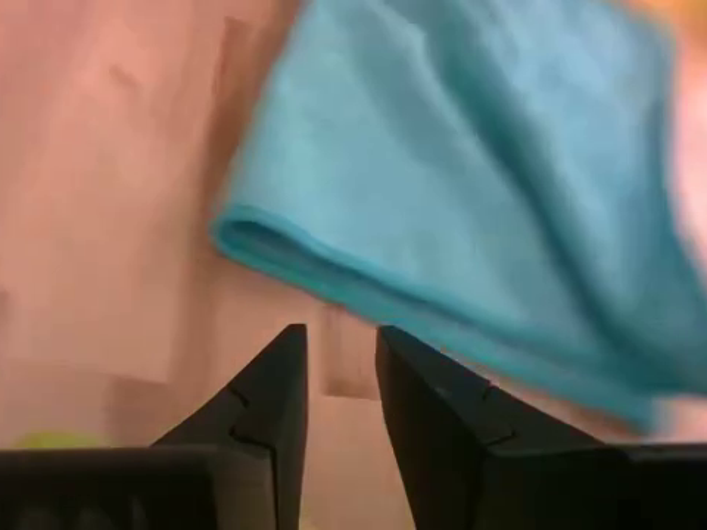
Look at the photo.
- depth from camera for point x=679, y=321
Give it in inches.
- Approximately 7.9 in
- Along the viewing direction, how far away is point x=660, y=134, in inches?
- Approximately 10.5 in
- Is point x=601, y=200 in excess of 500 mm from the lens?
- No
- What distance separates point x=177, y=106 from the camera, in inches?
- Approximately 6.4 in
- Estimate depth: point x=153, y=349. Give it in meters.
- Approximately 0.123 m
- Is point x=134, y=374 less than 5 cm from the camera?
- No
